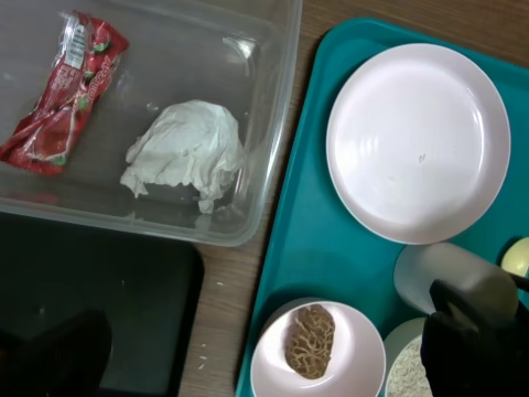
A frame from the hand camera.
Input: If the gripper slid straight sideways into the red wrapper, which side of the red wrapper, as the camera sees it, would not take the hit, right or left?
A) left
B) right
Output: A
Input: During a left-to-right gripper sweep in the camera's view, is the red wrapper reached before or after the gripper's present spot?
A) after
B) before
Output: B
